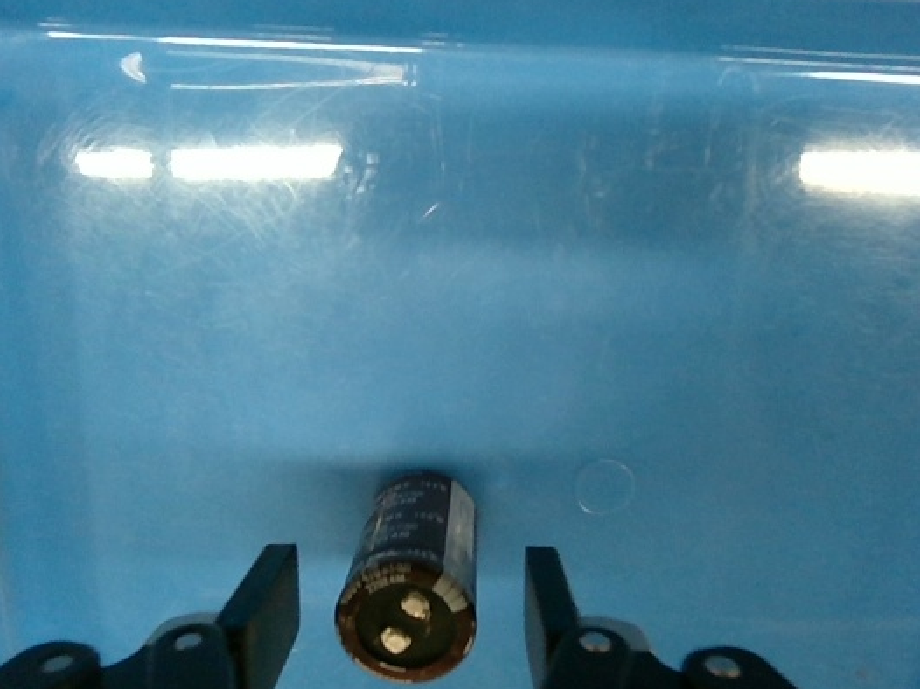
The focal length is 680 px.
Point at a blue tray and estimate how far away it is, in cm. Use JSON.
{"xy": [674, 361], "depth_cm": 17.5}
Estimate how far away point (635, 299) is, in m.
0.171
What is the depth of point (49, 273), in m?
0.174
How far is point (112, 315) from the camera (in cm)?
17.7
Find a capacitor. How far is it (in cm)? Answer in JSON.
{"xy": [410, 574], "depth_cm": 14.1}
